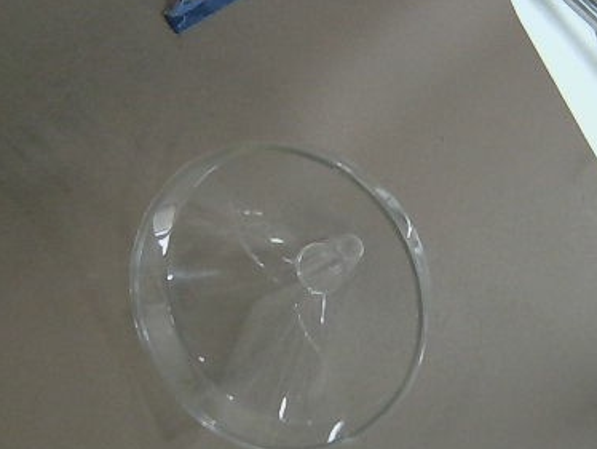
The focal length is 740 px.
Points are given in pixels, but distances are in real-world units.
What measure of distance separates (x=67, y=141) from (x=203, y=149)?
2.25 inches

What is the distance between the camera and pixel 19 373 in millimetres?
261

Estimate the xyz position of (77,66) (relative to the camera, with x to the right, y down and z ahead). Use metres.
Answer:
(-0.086, -0.062, 0.301)

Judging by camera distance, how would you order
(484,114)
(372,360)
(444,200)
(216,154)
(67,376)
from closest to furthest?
(67,376) < (216,154) < (372,360) < (444,200) < (484,114)

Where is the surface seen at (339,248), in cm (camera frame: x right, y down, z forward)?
(1.9, 1.1, 35.1)

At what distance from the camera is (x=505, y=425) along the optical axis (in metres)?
0.387

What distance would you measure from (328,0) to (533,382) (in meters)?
0.233

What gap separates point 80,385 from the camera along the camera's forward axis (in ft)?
0.891

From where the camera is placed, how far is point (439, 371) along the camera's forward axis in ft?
1.214

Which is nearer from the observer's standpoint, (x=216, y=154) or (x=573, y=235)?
(x=216, y=154)

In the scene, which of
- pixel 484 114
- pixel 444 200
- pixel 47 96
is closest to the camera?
pixel 47 96

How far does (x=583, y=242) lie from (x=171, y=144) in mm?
275

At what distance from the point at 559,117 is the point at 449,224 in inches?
5.15

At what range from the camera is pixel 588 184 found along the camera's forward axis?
1.551 ft

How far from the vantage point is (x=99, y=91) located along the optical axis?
30.3cm

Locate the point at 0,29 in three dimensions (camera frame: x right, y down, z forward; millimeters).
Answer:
(-111, -72, 288)

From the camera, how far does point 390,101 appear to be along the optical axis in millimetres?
391

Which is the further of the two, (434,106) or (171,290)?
(434,106)

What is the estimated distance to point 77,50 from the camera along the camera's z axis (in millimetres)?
302

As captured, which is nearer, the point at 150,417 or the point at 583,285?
the point at 150,417

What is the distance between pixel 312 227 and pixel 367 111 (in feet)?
0.244

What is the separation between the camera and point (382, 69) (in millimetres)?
393

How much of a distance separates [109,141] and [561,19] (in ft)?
1.673
